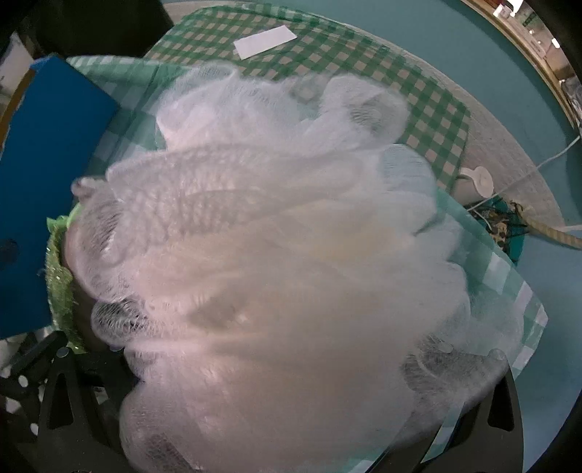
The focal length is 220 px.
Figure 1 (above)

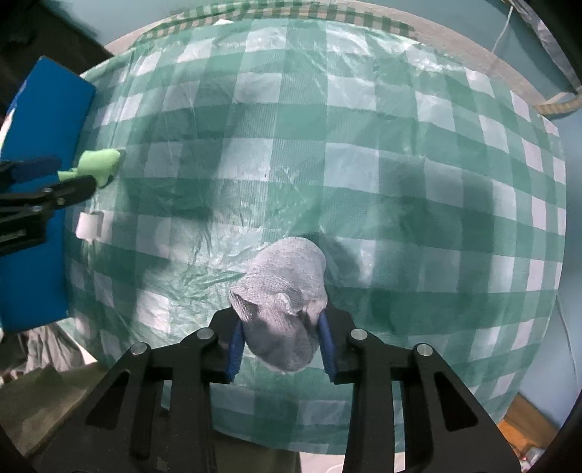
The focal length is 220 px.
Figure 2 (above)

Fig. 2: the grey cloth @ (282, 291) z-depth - 91 mm
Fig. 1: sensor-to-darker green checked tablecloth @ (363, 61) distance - 479 mm
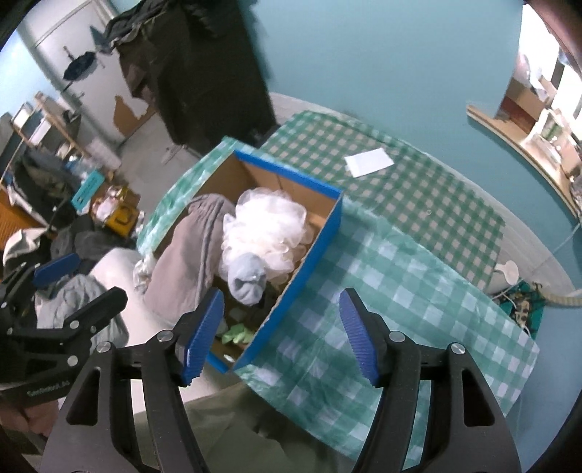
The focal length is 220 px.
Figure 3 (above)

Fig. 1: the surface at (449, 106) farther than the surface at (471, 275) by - 300 mm
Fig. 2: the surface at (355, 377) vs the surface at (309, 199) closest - The surface at (355, 377)
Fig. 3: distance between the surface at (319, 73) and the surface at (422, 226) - 762 mm
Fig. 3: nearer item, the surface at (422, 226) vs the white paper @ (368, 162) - The surface at (422, 226)
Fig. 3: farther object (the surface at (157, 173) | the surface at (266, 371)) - The surface at (157, 173)
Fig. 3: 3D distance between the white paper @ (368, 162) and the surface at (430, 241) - 402 mm
